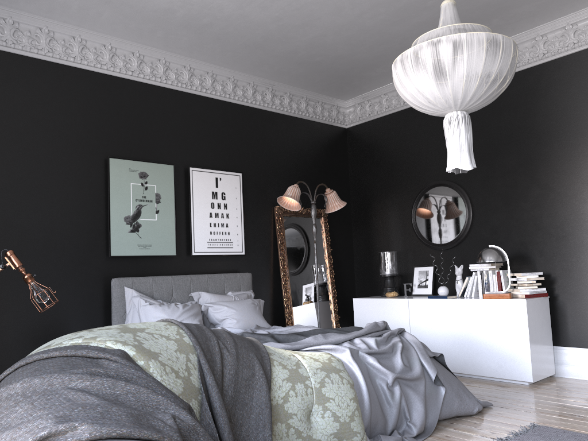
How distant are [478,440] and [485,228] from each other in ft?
10.5

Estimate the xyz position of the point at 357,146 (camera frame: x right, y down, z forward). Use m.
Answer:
(0.99, -1.30, 7.91)

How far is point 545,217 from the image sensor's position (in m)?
5.76

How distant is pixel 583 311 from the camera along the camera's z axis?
17.8ft

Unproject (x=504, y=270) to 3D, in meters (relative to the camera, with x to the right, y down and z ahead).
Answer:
(2.40, 0.45, 5.80)

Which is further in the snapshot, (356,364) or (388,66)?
(388,66)

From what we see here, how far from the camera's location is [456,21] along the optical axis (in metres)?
3.27

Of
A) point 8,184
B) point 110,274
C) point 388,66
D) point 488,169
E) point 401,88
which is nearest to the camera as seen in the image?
point 401,88

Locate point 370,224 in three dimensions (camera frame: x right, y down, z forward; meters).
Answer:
(1.16, -0.10, 7.68)

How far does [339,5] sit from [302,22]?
0.48 meters

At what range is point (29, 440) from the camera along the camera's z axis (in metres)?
0.66

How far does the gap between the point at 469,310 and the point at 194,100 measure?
4.10 m

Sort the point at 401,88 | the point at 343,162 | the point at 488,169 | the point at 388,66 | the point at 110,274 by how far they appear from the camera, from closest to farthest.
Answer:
the point at 401,88, the point at 110,274, the point at 488,169, the point at 388,66, the point at 343,162

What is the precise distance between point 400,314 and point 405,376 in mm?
2574

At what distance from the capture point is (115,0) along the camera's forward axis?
4.82 meters

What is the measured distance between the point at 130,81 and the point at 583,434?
5.45 metres

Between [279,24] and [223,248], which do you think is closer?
[279,24]

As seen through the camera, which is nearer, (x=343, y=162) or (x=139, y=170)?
(x=139, y=170)

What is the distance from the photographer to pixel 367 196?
7.74 meters

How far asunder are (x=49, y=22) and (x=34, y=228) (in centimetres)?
208

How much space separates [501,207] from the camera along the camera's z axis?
20.2ft

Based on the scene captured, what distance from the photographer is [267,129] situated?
276 inches

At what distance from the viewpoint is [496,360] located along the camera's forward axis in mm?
5469
